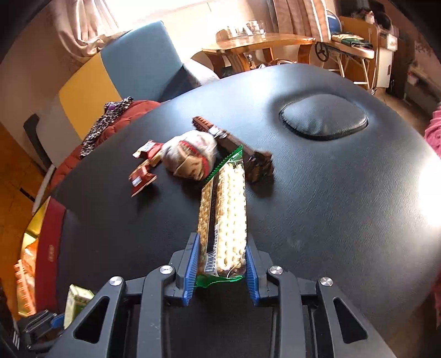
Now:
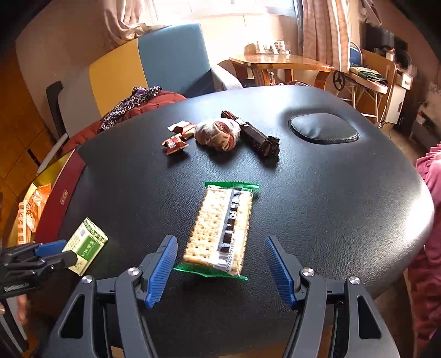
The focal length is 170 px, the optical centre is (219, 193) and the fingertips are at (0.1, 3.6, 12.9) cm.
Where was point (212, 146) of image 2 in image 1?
[182, 177]
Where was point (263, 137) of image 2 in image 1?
[247, 153]
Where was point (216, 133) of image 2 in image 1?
[182, 160]
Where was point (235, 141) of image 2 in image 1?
[211, 163]
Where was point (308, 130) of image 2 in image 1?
[306, 124]
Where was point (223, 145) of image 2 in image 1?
[195, 174]
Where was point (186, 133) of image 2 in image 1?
[153, 159]
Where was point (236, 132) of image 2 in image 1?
[210, 150]
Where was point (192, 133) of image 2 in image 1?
[159, 158]
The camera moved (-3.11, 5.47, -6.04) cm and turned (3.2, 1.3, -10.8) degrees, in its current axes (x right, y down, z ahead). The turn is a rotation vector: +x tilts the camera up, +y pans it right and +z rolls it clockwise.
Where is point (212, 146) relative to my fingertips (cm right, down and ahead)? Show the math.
Same point in image 1: (182, 177)
Lens distortion: small
Without the rotation = (182, 177) rotated by (-3.2, -1.3, 10.8) degrees = (181, 179)
Parallax in y = 179 - 146 = 33 px
Pixels from centre = 179 - 193 = -14 px
Depth = (focal length * move down - pixels from centre * move ahead) / parallax = (170 * 5.47 - (-14) * (-6.04)) / 33 = (929.9 - 84.56) / 33 = 845.34 / 33 = 25.6 cm
Right of the camera ≈ -1.1 cm
Down from the camera ≈ -7.3 cm
Offset = (right, down, depth) - fingertips = (-1.1, -7.3, 25.6) - (0.1, 3.6, 12.9) = (-1.2, -10.9, 12.7) cm
Between the fingers? no
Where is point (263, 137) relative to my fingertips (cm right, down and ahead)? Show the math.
Same point in image 1: (247, 153)
Lens distortion: too large to triangulate
Estimated depth ≈ 22.9 cm
Right of the camera ≈ 6.2 cm
Down from the camera ≈ -8.0 cm
Offset = (right, down, depth) - fingertips = (6.2, -8.0, 22.9) - (0.1, 3.6, 12.9) = (6.1, -11.6, 10.0) cm
Between the fingers? no
